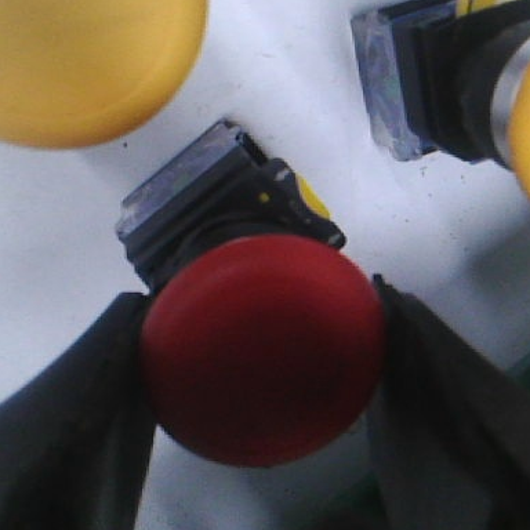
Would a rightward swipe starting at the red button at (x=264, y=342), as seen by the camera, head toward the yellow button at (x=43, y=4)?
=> no
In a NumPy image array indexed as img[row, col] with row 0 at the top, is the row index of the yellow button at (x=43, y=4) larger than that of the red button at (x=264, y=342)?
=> no
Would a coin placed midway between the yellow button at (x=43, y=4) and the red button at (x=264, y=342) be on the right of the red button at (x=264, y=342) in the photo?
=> no
